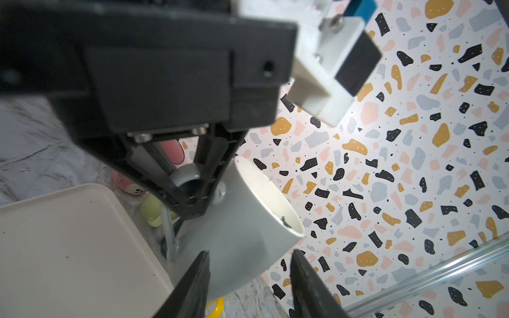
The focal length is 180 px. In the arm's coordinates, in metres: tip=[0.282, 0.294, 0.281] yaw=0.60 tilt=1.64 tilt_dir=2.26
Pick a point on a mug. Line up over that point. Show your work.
Mug: at (242, 220)
Where the gripper would land: below the image
Gap right in the image ≈ -0.006 m
Gap up in the image ≈ 0.026 m
Image right, in the arm's axes = (cos(yaw), sin(yaw)) = (cos(0.60), sin(0.60)) = (0.825, 0.565)
Image up, in the arm's axes = (-sin(yaw), cos(yaw)) = (-0.565, 0.825)
Move = gap right × image right + gap up × image up = -0.006 × (0.825, 0.565) + 0.026 × (-0.565, 0.825) = (-0.020, 0.018) m
Goal = tip + move = (0.282, 0.294) + (-0.020, 0.018) = (0.262, 0.312) m
Distance to move = √((-0.020)² + 0.018²) = 0.027 m
Lined up already (within 0.02 m)? 0.027 ≥ 0.02, so no
